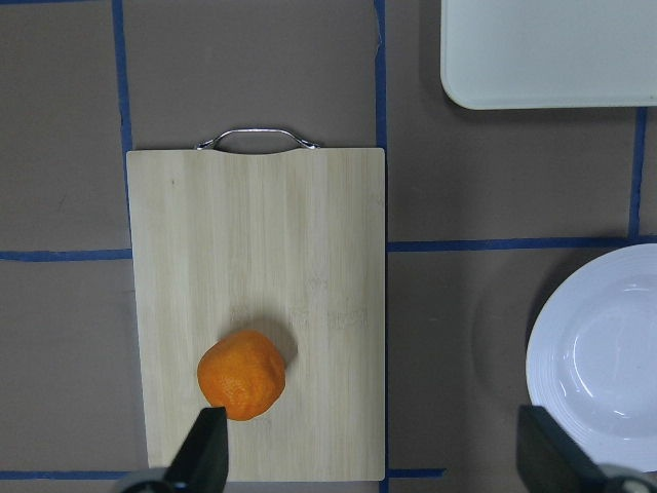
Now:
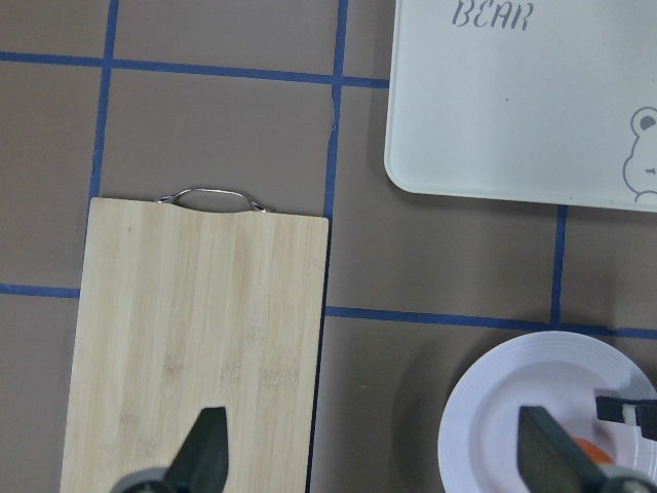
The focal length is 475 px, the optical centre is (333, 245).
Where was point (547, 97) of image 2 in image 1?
out of view
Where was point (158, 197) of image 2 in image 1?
[197, 144]
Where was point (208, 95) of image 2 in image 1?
[235, 19]
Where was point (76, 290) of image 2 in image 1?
[127, 250]
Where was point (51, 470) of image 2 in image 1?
[134, 426]
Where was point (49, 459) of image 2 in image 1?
[130, 415]
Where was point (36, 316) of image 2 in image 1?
[92, 281]
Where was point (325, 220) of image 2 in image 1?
[381, 150]
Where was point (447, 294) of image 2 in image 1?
[516, 217]
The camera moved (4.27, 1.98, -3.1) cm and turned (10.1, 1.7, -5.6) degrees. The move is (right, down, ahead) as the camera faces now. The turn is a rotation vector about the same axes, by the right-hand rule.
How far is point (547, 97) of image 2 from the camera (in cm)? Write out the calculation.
In image 1: out of view, so can't triangulate
Depth by eye ~ 49.0 cm
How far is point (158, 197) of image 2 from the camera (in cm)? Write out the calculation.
In image 1: (197, 144)
Lens distortion: small
Without the rotation = (197, 144) rotated by (-10.1, -1.7, 5.6) degrees = (191, 215)
Parallax in x = 191 - 158 = 33 px
Pixels from centre = 191 - 333 = -142 px
Depth = (focal length * move right - pixels from centre * move ahead) / parallax = (475 * 4.27 - (-142) * (-3.1)) / 33 = (2028.25 - 440.2) / 33 = 1588.05 / 33 = 48.1 cm
